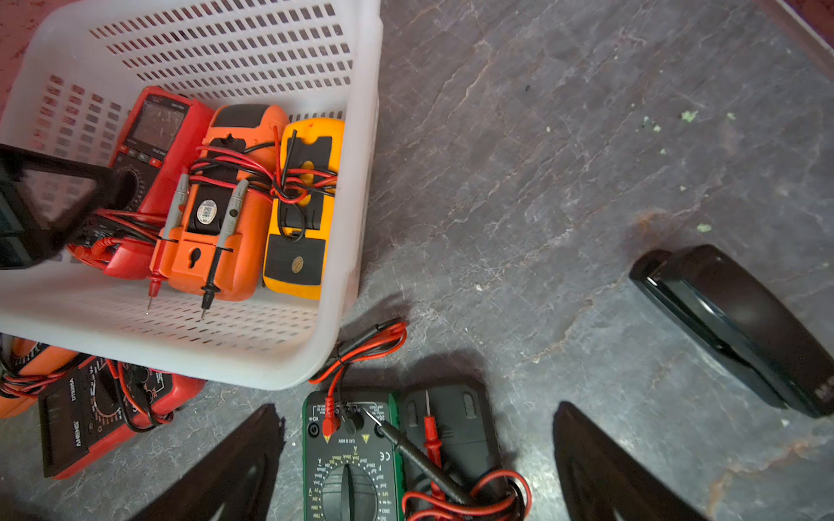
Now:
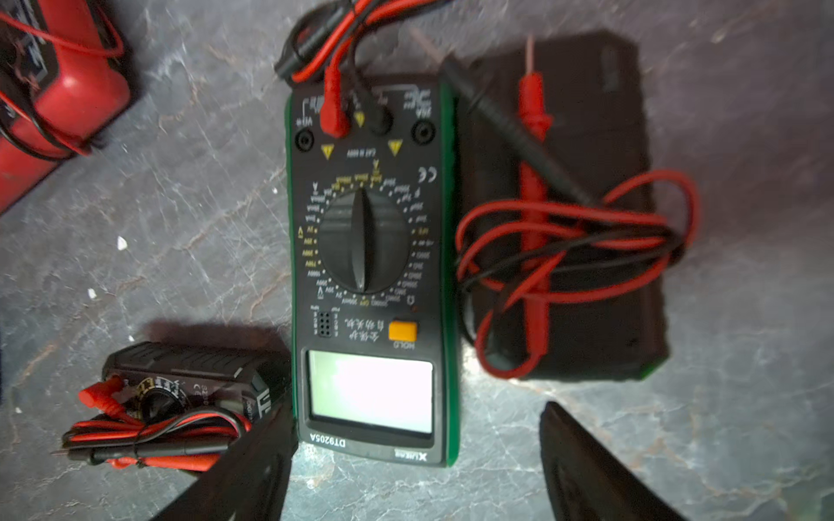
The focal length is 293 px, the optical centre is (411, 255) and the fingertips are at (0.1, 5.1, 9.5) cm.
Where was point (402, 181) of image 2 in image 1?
[370, 460]
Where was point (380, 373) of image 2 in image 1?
out of view
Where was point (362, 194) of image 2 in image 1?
[347, 468]
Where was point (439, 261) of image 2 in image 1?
[396, 515]
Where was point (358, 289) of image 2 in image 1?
out of view
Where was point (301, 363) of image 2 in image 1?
out of view
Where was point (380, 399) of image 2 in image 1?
out of view
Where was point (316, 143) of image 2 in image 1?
[320, 432]
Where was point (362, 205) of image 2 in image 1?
[347, 475]
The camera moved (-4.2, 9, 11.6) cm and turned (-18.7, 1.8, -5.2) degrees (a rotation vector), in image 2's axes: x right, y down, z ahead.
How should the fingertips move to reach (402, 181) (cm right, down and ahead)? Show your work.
In image 1: (370, 460)
Lens distortion: small, but non-square pixels can throw off triangulation
Depth ≈ 12.7 cm
Right of the camera ≈ -0.4 cm
Down from the camera ≈ -3.0 cm
Offset = (right, down, depth) - fingertips = (-0.4, -3.0, 12.7) - (0.1, 5.1, 9.5) = (-0.5, -8.1, 3.2) cm
Would the fingertips close on that exact spot? no
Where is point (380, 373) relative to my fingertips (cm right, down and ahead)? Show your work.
In image 1: out of view, so can't triangulate
Depth ≈ 13.9 cm
Right of the camera ≈ -1.5 cm
Down from the camera ≈ 5.2 cm
Offset = (right, down, depth) - fingertips = (-1.5, 5.2, 13.9) - (0.1, 5.1, 9.5) = (-1.6, 0.1, 4.4) cm
Would the fingertips close on that exact spot? no
